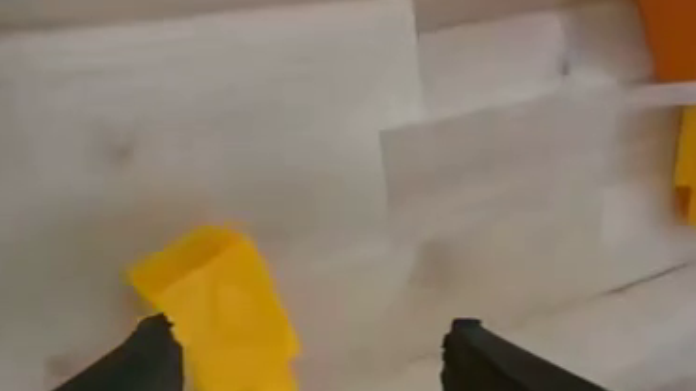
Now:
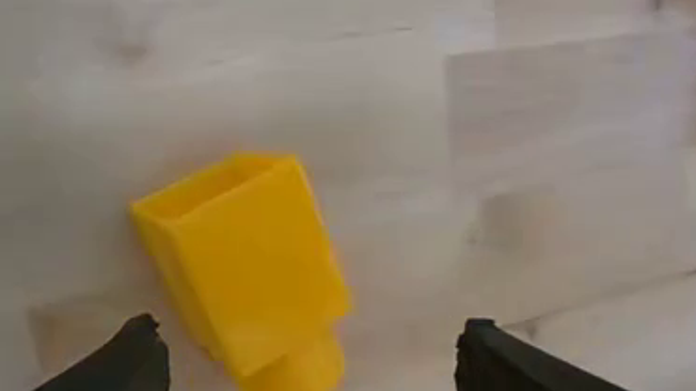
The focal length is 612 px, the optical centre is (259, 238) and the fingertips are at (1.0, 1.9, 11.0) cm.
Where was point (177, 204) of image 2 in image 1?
[159, 273]
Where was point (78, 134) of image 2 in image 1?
[79, 221]
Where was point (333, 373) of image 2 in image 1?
out of view
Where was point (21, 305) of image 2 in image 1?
[39, 356]
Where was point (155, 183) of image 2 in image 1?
[142, 252]
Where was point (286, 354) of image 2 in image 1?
[250, 386]
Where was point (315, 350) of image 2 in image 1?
[273, 383]
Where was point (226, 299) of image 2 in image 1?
[198, 349]
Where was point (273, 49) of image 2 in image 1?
[233, 140]
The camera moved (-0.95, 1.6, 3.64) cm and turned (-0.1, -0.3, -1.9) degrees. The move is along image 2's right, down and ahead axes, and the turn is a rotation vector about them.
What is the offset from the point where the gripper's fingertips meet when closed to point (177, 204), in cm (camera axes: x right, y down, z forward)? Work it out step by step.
Same point in image 1: (159, 273)
Lens distortion: small
With the camera's turn undone = (159, 273) rotated by (0.1, 0.3, 1.9) degrees = (161, 269)
Parallax in y = 269 - 204 = 65 px
Pixels from centre = 269 - 238 = 31 px
Depth = (focal length × move down - pixels from centre × move ahead) / parallax = (612 × 1.6 - 31 × 3.64) / 65 = (979.2 - 112.84) / 65 = 866.36 / 65 = 13.3 cm
Right of the camera = (x - centre x) × depth / focal length = (177 - 259) × 13.3 / 612 = -1.8 cm
Down from the camera = (y - centre y) × depth / focal length = (204 - 238) × 13.3 / 612 = -0.7 cm
Offset = (right, down, depth) - fingertips = (-1.8, -0.7, 13.3) - (1.0, 1.9, 11.0) = (-2.8, -2.6, 2.3) cm
If I closed now, would that point be between the fingertips? no
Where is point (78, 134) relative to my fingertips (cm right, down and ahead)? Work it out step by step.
Same point in image 1: (79, 221)
Lens distortion: small
With the camera's turn undone = (79, 221) rotated by (0.1, 0.3, 1.9) degrees = (83, 214)
Parallax in y = 214 - 134 = 80 px
Pixels from centre = 214 - 238 = -24 px
Depth = (focal length × move down - pixels from centre × move ahead) / parallax = (612 × 1.6 - (-24) × 3.64) / 80 = (979.2 - (-87.36)) / 80 = 1066.56 / 80 = 13.3 cm
Right of the camera = (x - centre x) × depth / focal length = (78 - 259) × 13.3 / 612 = -3.9 cm
Down from the camera = (y - centre y) × depth / focal length = (134 - 238) × 13.3 / 612 = -2.3 cm
Offset = (right, down, depth) - fingertips = (-3.9, -2.3, 13.3) - (1.0, 1.9, 11.0) = (-4.9, -4.2, 2.3) cm
If I closed now, would that point be between the fingertips? no
